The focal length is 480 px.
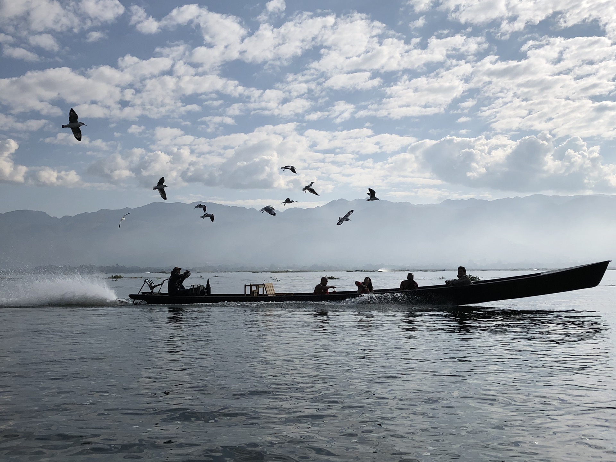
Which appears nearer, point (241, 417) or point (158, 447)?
point (158, 447)

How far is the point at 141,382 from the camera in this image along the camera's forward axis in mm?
10570

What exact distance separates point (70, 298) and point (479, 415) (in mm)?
43012

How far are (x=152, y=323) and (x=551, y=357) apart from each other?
18160 millimetres

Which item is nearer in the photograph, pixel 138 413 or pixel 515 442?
pixel 515 442

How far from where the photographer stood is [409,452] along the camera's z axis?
6.42 m

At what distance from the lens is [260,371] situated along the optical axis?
11.7 m

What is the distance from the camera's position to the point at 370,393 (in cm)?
946

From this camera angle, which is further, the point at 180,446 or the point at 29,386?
the point at 29,386

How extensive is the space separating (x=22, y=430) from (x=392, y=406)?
6.10 metres

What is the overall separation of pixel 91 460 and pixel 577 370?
10907 millimetres

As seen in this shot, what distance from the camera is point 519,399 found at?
901 centimetres

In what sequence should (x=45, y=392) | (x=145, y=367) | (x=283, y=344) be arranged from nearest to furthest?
(x=45, y=392)
(x=145, y=367)
(x=283, y=344)

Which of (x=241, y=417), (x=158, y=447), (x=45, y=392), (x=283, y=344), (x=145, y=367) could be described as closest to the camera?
(x=158, y=447)

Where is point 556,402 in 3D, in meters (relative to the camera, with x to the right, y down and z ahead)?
(4.58, 3.17, 8.79)

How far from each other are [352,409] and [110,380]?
5.86 metres

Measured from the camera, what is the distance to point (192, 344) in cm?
1633

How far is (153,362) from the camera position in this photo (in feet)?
43.0

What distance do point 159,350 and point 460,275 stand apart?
64.6 ft

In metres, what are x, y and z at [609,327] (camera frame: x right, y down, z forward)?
(13.32, 4.28, 21.05)

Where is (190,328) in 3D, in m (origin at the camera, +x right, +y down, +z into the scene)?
(-5.28, 4.38, 21.42)

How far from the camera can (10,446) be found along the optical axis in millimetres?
6707

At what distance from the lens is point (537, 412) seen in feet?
26.9
